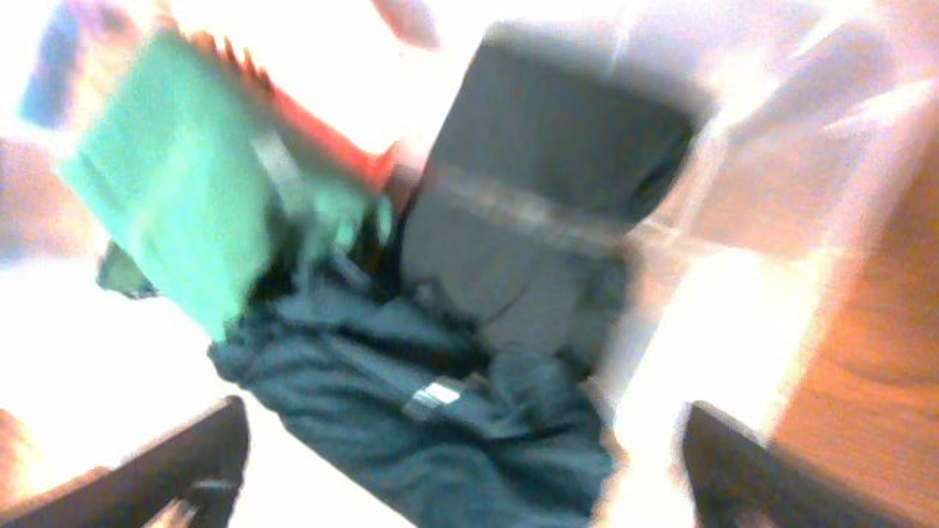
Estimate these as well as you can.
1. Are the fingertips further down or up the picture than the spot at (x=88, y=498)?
up
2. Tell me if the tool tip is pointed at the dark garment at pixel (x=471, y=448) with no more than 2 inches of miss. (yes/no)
no
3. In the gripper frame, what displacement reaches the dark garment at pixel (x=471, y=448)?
right 0.1 inches / down 3.8 inches / forward 3.6 inches
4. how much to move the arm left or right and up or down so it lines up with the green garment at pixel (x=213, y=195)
left 5.0 inches / up 0.1 inches
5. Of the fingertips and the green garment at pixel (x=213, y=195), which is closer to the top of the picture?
the green garment at pixel (x=213, y=195)
